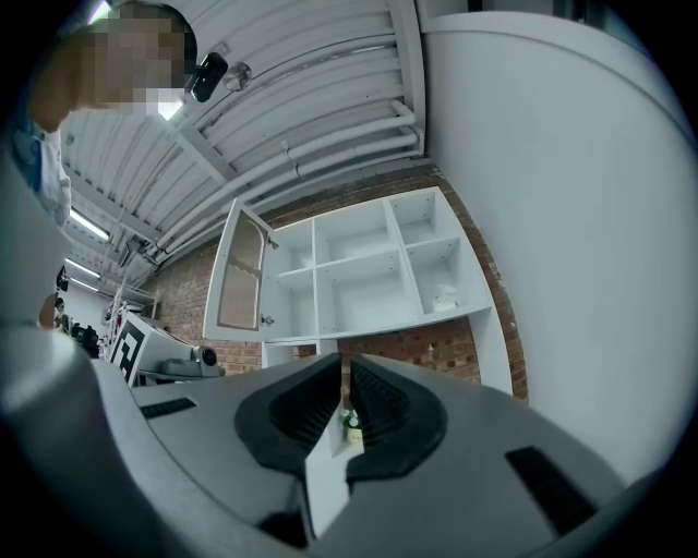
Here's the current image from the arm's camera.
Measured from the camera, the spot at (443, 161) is 108.7 cm away.
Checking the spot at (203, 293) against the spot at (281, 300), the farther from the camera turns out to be the spot at (203, 293).
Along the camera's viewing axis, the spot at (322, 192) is 144.5 cm out.
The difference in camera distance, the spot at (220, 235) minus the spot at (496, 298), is 95.5 cm.
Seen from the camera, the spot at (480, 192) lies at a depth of 78.0 cm.
